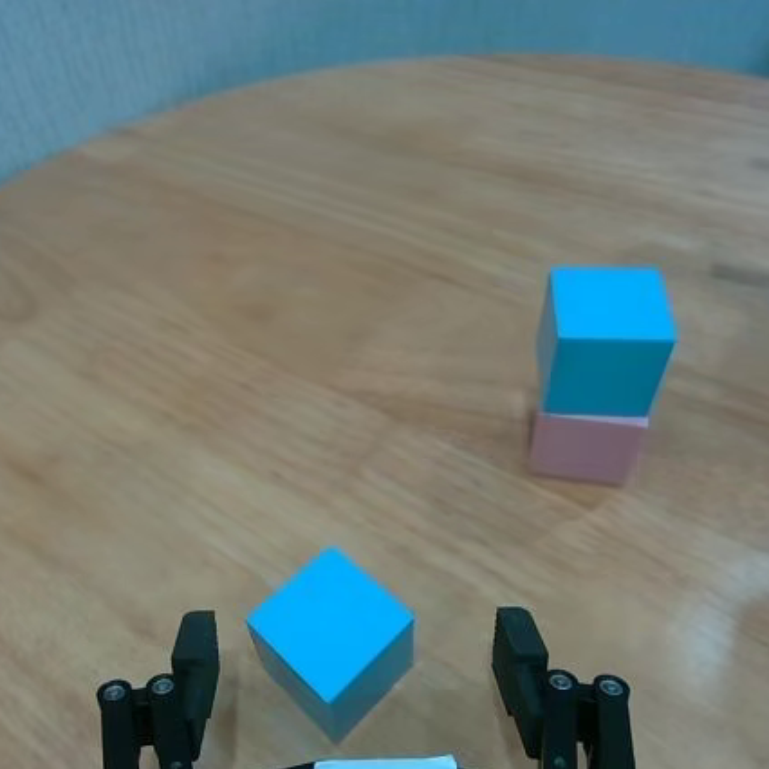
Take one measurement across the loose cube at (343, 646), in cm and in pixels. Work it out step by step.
True span: about 3.9 cm
Edge pixels: (283, 583), (386, 692)
Apparent span = sqrt((386 - 283)^2 + (692 - 583)^2) = 150 px
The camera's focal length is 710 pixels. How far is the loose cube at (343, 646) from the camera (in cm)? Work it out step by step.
Depth = focal length * true span / apparent span = 710 * 3.9 / 150 = 18.5 cm
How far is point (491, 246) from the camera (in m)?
0.310
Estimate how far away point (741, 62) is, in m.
0.877
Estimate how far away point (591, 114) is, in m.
0.371
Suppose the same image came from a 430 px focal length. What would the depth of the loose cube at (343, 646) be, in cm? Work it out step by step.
Depth = focal length * true span / apparent span = 430 * 3.9 / 150 = 11.2 cm
